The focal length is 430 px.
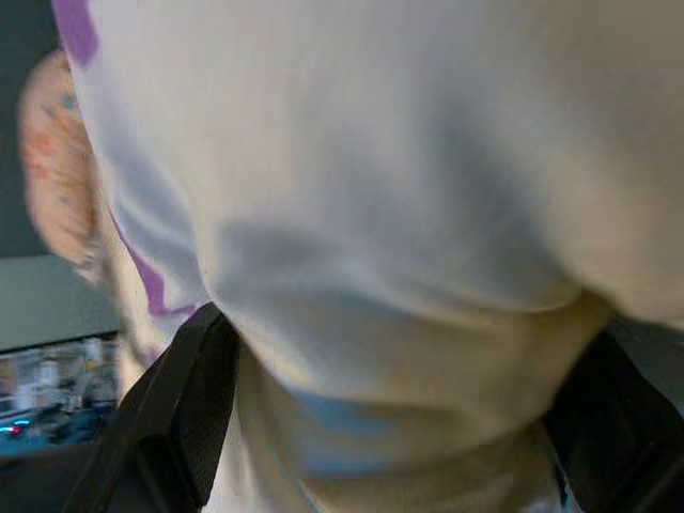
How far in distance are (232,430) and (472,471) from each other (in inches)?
1.89

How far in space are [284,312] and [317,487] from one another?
39mm

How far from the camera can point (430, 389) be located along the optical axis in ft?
0.242

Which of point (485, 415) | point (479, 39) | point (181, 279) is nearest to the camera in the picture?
point (479, 39)

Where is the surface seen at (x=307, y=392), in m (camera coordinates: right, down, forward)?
(-0.007, 0.026, 0.080)

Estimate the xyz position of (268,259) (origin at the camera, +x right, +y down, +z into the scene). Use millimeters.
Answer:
(-12, 1, 72)

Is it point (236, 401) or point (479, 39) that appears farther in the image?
point (236, 401)

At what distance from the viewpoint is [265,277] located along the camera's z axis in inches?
2.88

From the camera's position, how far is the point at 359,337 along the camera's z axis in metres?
0.071

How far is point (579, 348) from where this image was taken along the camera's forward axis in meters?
0.073

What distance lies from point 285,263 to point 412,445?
40mm

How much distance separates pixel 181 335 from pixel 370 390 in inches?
1.40

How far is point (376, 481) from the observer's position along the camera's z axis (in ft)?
0.265

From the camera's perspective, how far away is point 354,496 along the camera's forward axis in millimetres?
80

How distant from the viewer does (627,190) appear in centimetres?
6.5

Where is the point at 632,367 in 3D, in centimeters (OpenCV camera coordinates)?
(4.8, 1.9, 7.1)

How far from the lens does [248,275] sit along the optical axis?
74 millimetres

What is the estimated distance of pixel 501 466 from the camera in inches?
3.20

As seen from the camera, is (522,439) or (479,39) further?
(522,439)

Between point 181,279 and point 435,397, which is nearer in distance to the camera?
point 435,397

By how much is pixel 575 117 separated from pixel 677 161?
0.067 ft

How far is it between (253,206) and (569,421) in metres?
0.065

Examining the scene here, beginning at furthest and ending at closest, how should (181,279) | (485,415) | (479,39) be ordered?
(181,279) > (485,415) > (479,39)
